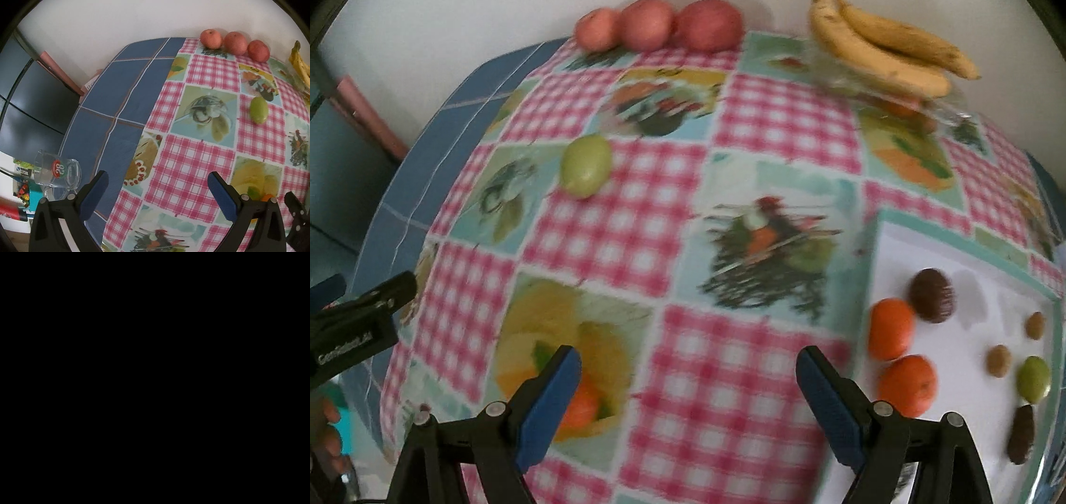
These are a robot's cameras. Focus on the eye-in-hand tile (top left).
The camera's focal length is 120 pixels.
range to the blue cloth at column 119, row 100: 276 millimeters
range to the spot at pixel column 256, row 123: 162 millimeters
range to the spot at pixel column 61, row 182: 184 millimeters
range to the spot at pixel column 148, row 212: 169 millimeters
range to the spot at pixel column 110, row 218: 179 millimeters
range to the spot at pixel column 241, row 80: 193 millimeters
